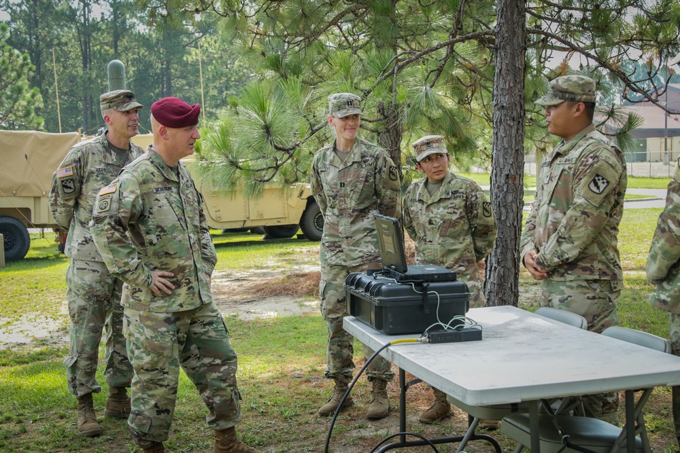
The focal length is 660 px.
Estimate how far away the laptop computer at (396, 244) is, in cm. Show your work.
Edge pixels: (375, 213), (449, 281)
Physical size ~ 42.0 cm
Size in the image = sqrt((449 - 375)**2 + (281 - 213)**2) = 100 px
Depth = focal length * physical size / size in the image = 660 * 42.0 / 100 = 277.2 cm
